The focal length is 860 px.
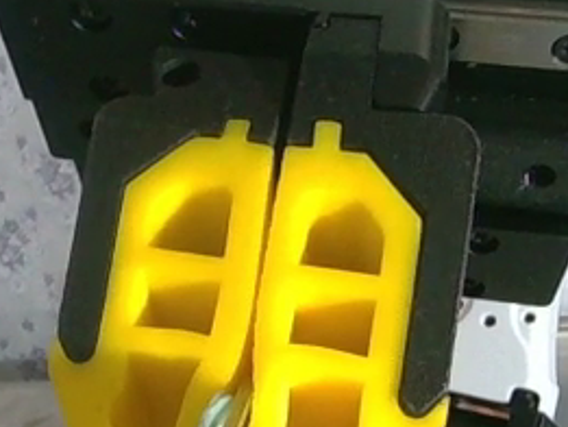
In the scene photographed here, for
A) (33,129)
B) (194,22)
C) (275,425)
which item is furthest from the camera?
(33,129)

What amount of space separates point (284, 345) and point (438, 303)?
2.0cm

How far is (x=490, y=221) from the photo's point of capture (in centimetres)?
15.7

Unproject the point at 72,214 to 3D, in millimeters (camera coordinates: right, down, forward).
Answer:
(-185, 1, 739)

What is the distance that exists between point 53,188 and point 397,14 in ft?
2.112

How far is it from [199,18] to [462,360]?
30.4cm

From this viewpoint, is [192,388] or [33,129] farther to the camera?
[33,129]

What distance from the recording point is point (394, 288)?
0.109 metres

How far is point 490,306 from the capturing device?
39.5cm

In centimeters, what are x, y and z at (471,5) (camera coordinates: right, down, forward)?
(2.8, -3.1, 13.4)

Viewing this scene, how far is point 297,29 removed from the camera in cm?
12.7

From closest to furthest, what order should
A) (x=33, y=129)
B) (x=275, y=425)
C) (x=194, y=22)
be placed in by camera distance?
(x=275, y=425)
(x=194, y=22)
(x=33, y=129)

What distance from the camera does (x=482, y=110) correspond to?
0.147 metres

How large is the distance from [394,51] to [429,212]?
2.3 centimetres

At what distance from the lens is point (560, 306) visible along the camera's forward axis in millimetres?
755

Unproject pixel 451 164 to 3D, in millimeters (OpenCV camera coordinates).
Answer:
(22, -6, 114)

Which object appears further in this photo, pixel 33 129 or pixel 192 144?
pixel 33 129

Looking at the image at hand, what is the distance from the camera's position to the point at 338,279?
0.110 meters

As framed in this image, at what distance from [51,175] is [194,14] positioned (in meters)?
0.627

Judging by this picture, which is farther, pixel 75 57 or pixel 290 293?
pixel 75 57

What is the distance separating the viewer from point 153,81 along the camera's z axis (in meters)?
0.126

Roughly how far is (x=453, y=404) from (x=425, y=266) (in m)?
0.308

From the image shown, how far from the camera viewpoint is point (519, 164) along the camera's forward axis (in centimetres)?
14.7
